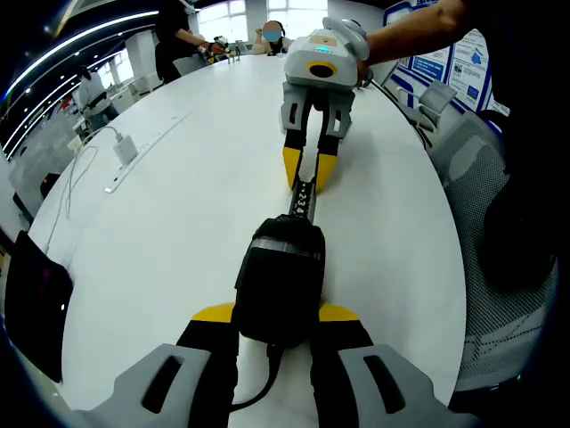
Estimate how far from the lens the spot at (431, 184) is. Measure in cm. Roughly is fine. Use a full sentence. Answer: Relative to the camera, the spot at (431, 184) sits at a depth of 25 centimeters.
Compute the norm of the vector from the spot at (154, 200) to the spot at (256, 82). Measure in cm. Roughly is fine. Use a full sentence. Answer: The distance from the spot at (154, 200) to the spot at (256, 82) is 58 centimeters.
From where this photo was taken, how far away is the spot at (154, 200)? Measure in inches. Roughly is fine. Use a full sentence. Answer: The distance between the lens and the spot at (154, 200) is 9 inches.
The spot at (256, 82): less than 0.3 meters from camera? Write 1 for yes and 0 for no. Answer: 0
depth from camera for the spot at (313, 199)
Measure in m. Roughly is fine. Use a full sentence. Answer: From the viewpoint of this photo, the spot at (313, 199) is 0.22 meters away.
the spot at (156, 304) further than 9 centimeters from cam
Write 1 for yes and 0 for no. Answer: 1
